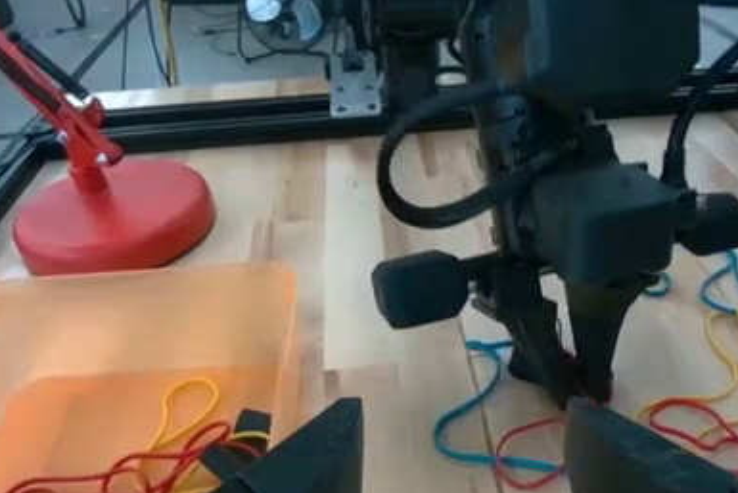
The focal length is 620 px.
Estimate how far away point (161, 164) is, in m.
0.519
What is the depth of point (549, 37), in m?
0.213
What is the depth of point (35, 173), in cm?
56.3
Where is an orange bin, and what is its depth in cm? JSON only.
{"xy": [18, 390], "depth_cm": 35.7}
